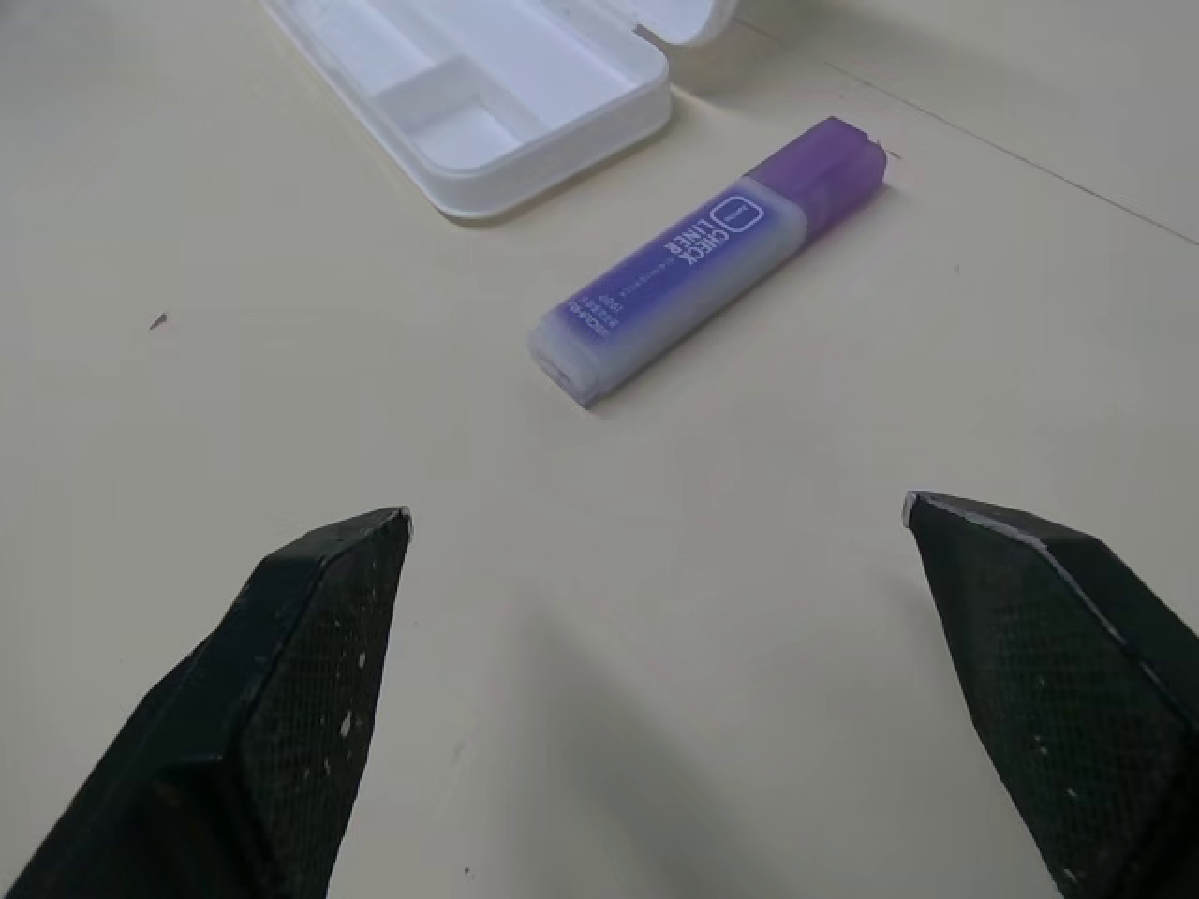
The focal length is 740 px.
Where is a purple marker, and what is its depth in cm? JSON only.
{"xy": [592, 341], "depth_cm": 18.1}
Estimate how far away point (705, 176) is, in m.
0.23
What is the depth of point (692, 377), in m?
0.19
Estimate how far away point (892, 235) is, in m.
0.21
